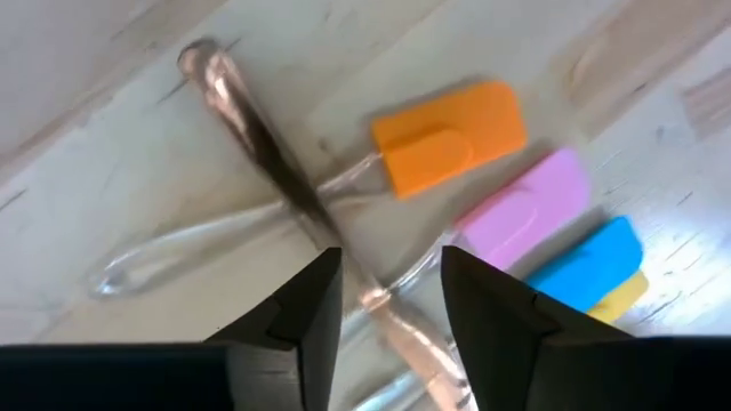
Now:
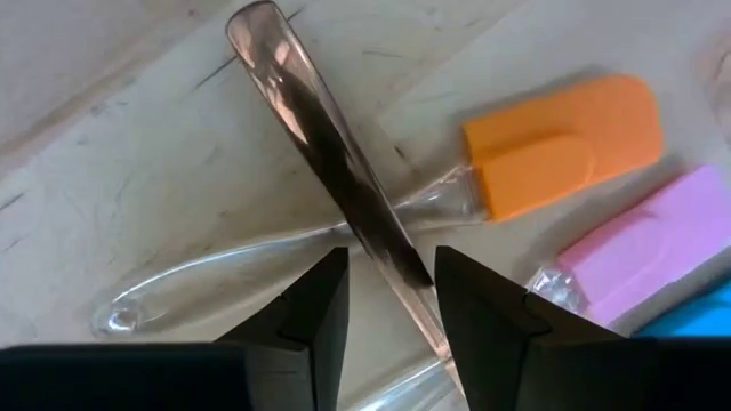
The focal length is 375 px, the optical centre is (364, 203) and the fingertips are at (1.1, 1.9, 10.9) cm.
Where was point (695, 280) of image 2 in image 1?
[564, 236]
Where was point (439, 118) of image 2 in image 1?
[354, 118]
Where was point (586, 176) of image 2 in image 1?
[466, 161]
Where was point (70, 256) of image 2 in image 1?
[67, 237]
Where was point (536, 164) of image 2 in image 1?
[427, 153]
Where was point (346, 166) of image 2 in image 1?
[279, 158]
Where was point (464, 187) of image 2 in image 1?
[375, 172]
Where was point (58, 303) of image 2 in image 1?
[61, 274]
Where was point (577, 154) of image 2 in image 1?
[458, 144]
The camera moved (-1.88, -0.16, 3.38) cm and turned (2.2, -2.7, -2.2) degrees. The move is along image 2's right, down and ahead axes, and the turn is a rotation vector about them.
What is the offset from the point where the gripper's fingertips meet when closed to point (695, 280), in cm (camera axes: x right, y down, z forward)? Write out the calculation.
Match in image 1: (564, 236)
Lens distortion: small
Without the rotation = (564, 236) rotated by (-2.2, 2.7, 2.2) degrees = (587, 260)
Shift in x = 587 − 695 = -108 px
Pixels from centre = 587 − 364 = 223 px
Depth = (focal length × move right − pixels from centre × move ahead) ÷ shift = (375 × (-1.88) − 223 × 3.38) ÷ (-108) = (-705 − 753.74) ÷ (-108) = -1458.74 ÷ (-108) = 13.5 cm
Right of the camera ≈ 12.1 cm
Down from the camera ≈ 2.8 cm
From the fingertips = (right, down, depth) − fingertips = (12.1, 2.8, 13.5) − (1.1, 1.9, 10.9) = (11.0, 0.9, 2.6) cm
If I closed now, would that point be between the fingertips? no
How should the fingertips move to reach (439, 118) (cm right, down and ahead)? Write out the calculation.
Match in image 1: (354, 118)
Lens distortion: small
Without the rotation = (354, 118) rotated by (-2.2, 2.7, 2.2) degrees = (375, 133)
Shift in x = 375 − 439 = -64 px
Pixels from centre = 375 − 364 = 11 px
Depth = (focal length × move right − pixels from centre × move ahead) ÷ shift = (375 × (-1.88) − 11 × 3.38) ÷ (-64) = (-705 − 37.18) ÷ (-64) = -742.18 ÷ (-64) = 11.6 cm
Right of the camera = (x − centre x) × depth ÷ focal length = (439 − 364) × 11.6 ÷ 375 = 2.3 cm
Down from the camera = (y − centre y) × depth ÷ focal length = (118 − 203) × 11.6 ÷ 375 = -2.6 cm
From the fingertips = (right, down, depth) − fingertips = (2.3, -2.6, 11.6) − (1.1, 1.9, 10.9) = (1.2, -4.5, 0.7) cm
If I closed now, would that point be between the fingertips? no
